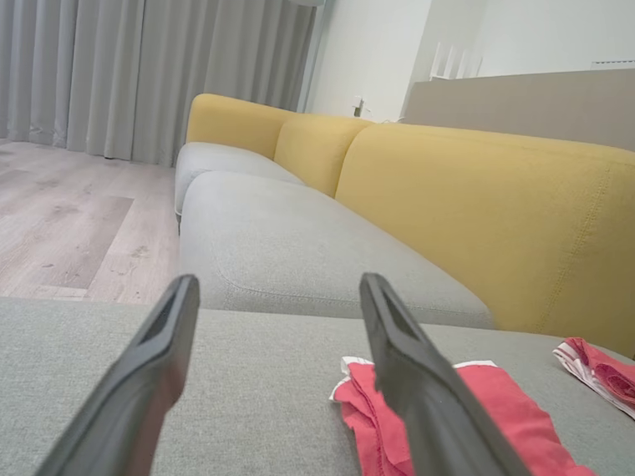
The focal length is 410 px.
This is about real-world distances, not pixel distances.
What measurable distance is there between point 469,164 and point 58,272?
1210mm

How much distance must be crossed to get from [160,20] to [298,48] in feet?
3.778

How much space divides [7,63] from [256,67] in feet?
6.354

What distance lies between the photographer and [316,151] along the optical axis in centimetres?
201.4

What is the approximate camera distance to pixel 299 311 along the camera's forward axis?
0.643m

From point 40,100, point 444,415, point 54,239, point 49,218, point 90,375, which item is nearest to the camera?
point 444,415

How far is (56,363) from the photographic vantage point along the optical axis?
0.932ft

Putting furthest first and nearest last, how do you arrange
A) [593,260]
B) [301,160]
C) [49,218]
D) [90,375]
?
[301,160] > [49,218] > [593,260] > [90,375]

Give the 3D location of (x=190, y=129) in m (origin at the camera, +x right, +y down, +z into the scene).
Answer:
(-0.877, -0.745, 2.763)

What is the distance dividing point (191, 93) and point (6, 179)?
1762mm

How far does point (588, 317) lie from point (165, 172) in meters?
2.993

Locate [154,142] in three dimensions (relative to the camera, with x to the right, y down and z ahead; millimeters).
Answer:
(-1387, -819, 3395)

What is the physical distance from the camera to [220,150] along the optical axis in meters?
2.259

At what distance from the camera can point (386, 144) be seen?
1453 mm

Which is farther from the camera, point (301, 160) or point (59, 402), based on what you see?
point (301, 160)

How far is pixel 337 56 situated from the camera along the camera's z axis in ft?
9.519

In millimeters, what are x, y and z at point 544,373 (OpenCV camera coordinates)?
(255, 154, 478)

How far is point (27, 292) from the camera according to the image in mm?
1029

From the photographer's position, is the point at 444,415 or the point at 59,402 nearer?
the point at 444,415

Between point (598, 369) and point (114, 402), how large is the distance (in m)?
0.535

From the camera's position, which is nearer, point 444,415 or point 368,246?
point 444,415

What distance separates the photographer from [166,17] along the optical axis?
3162 millimetres

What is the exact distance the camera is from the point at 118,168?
9.533 feet
